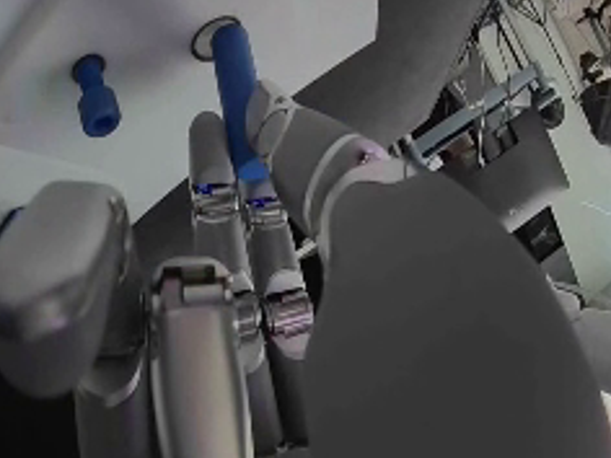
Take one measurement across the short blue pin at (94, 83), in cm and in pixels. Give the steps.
True size ≈ 2.4 cm
Edges: (89, 54), (103, 136)
Apparent size = √((103 - 89)² + (136 - 54)²) = 83 px
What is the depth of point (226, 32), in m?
0.124
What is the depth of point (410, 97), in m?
0.426
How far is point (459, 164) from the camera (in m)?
1.494
